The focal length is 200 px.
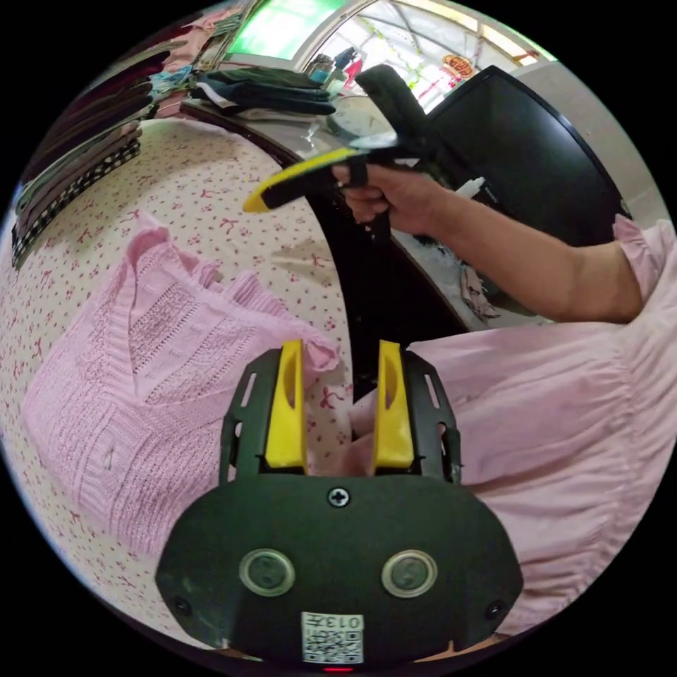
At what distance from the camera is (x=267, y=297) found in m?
0.195
